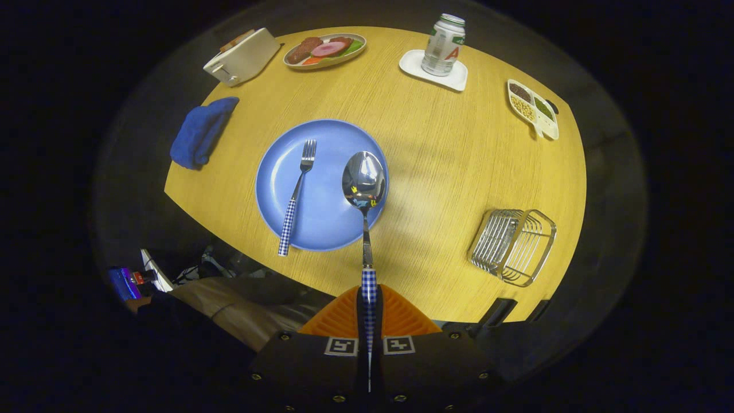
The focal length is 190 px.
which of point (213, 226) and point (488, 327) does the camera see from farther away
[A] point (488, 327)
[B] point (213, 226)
B
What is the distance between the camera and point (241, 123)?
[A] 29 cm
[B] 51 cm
A
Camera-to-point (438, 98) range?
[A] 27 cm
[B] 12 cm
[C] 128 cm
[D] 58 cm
A
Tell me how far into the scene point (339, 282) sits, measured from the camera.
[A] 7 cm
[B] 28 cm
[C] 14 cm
B
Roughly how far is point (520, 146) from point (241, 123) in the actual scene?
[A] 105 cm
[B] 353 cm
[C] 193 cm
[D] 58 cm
D
